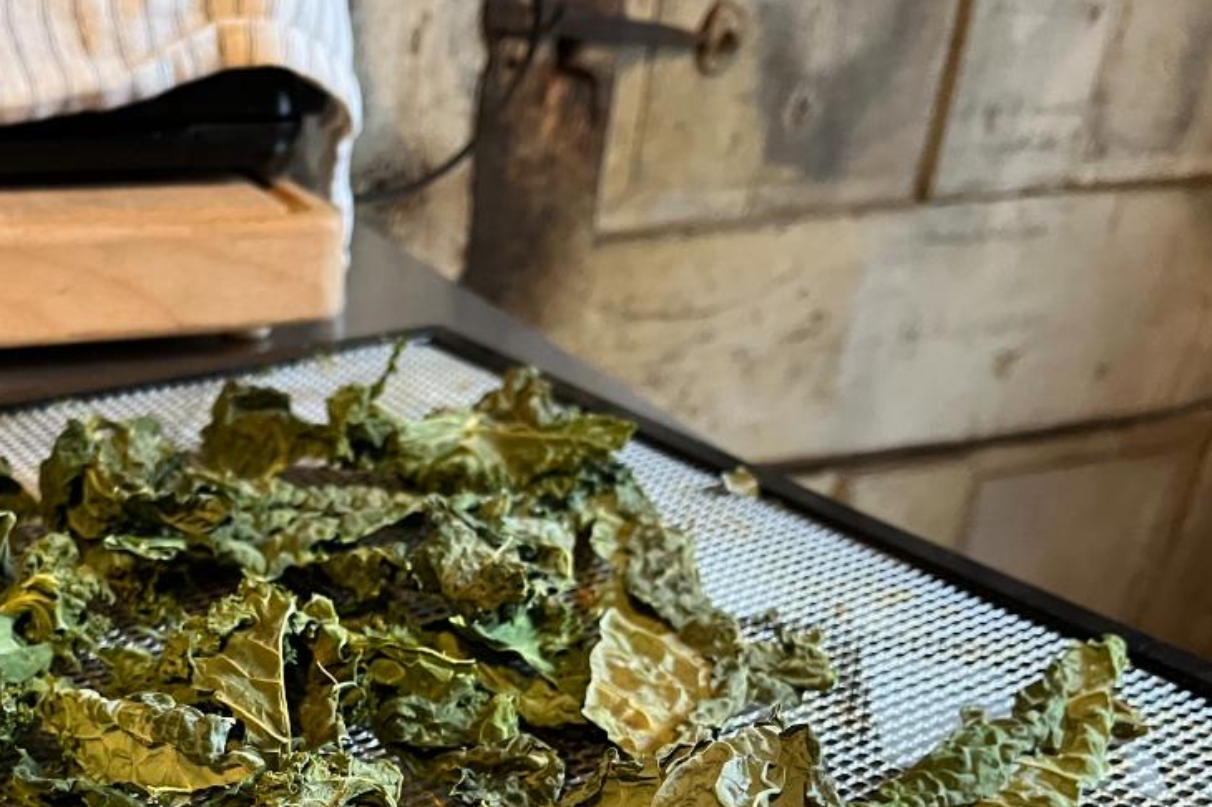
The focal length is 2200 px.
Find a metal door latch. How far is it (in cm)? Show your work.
Position in the image: (611, 35)
Edge pixels: (482, 25), (741, 45)
Size in the image = √((741 − 482)² + (45 − 25)²) = 260 px
Real size ≈ 9.6 cm
Distance = focal length × real size ÷ size in the image = 2200 × 9.6 ÷ 260 = 81.2 cm
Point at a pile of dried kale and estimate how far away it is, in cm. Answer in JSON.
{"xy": [268, 789], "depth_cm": 48.0}
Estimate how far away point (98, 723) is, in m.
0.495
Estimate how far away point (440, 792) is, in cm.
49.9
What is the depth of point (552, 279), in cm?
85.6
